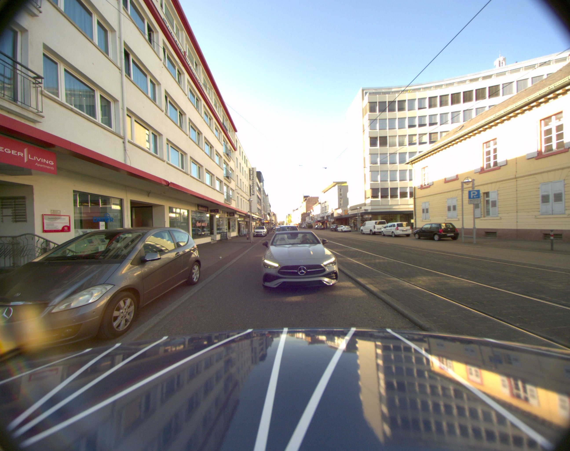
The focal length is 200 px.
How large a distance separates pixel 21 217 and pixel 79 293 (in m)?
4.98

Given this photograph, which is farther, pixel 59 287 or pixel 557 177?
pixel 557 177

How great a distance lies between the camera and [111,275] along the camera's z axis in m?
2.96

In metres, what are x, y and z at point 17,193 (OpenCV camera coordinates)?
(-6.93, -0.89, 5.16)

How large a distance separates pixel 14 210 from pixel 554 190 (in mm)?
24241

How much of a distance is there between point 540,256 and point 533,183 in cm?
760

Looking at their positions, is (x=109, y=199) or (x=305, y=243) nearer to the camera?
(x=305, y=243)

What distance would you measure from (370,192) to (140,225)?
3592 centimetres

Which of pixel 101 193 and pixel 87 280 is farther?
pixel 101 193

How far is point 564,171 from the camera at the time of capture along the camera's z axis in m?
11.6

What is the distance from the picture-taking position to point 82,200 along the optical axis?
8.13 metres

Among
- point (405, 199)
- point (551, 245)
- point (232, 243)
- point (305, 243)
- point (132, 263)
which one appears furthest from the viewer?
point (405, 199)

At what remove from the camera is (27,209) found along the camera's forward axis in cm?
518

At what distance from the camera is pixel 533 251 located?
10.2 metres

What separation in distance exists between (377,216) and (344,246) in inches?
1337

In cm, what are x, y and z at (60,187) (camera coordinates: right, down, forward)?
(-667, -119, 591)

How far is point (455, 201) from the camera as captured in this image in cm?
1896

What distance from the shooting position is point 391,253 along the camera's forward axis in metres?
10.5

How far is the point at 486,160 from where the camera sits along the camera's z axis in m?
16.2

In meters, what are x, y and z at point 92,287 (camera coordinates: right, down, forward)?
(-2.68, 0.83, 2.77)

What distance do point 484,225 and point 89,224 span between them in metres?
24.8

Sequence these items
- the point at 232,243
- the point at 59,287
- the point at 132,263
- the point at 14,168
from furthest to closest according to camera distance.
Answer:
1. the point at 232,243
2. the point at 14,168
3. the point at 132,263
4. the point at 59,287

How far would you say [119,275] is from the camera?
9.99 ft
